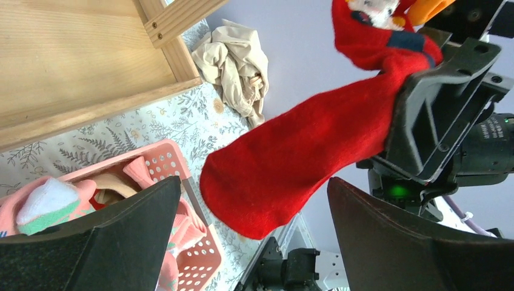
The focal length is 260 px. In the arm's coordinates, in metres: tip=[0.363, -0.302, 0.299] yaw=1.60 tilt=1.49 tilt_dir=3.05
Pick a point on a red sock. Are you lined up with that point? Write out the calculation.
Red sock: at (265, 173)
Going straight down, the gripper lands at: (254, 181)
Error right in the image ≈ -0.008 m (measured parallel to the ground, though from here the point appears right of the landing spot)
Error up in the image ≈ -0.001 m
Image right, in the arm's axes = (cos(yaw), sin(yaw)) = (cos(1.60), sin(1.60)) = (-0.029, 1.000)
Image up, in the arm's axes = (-sin(yaw), cos(yaw)) = (-1.000, -0.029)
Move = error right · image right + error up · image up = -0.008 · (-0.029, 1.000) + (-0.001) · (-1.000, -0.029) = (0.001, -0.008) m
Goal = tip + move = (0.363, -0.302) + (0.001, -0.008) = (0.364, -0.310) m
Distance to move = √(0.001² + (-0.008)²) = 0.008 m
Lined up (within 0.02 m)? 0.008 < 0.02, so yes
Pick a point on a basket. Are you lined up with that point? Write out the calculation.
Basket: at (200, 260)
Going straight down, the gripper lands at: (254, 181)
Error right in the image ≈ 0.207 m (measured parallel to the ground, though from here the point appears left of the landing spot)
Error up in the image ≈ 0.004 m
Image right, in the arm's axes = (cos(yaw), sin(yaw)) = (cos(1.60), sin(1.60)) = (-0.029, 1.000)
Image up, in the arm's axes = (-sin(yaw), cos(yaw)) = (-1.000, -0.029)
Move = error right · image right + error up · image up = 0.207 · (-0.029, 1.000) + 0.004 · (-1.000, -0.029) = (-0.010, 0.207) m
Goal = tip + move = (0.363, -0.302) + (-0.010, 0.207) = (0.353, -0.095) m
Distance to move = √((-0.010)² + 0.207²) = 0.207 m
Lined up (within 0.02 m)? 0.207 ≥ 0.02, so no
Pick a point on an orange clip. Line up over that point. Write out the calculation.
Orange clip: at (422, 16)
Going straight down, the gripper lands at: (254, 181)
Error right in the image ≈ 0.025 m
Error up in the image ≈ 0.095 m
Image right, in the arm's axes = (cos(yaw), sin(yaw)) = (cos(1.60), sin(1.60)) = (-0.029, 1.000)
Image up, in the arm's axes = (-sin(yaw), cos(yaw)) = (-1.000, -0.029)
Move = error right · image right + error up · image up = 0.025 · (-0.029, 1.000) + 0.095 · (-1.000, -0.029) = (-0.096, 0.022) m
Goal = tip + move = (0.363, -0.302) + (-0.096, 0.022) = (0.267, -0.280) m
Distance to move = √((-0.096)² + 0.022²) = 0.098 m
Lined up before moving (within 0.02 m)? 0.098 ≥ 0.02, so no
